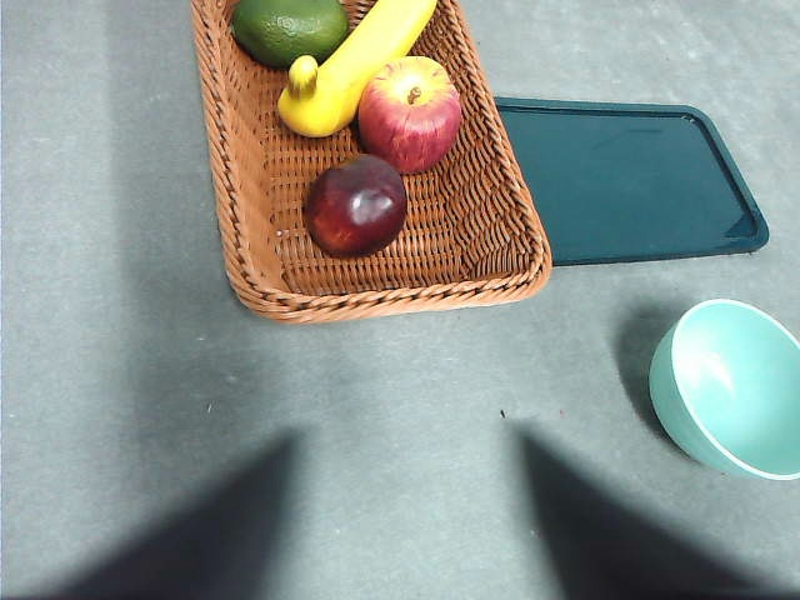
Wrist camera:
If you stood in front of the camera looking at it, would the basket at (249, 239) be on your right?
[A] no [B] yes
B
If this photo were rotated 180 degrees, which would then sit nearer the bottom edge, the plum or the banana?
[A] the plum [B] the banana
B
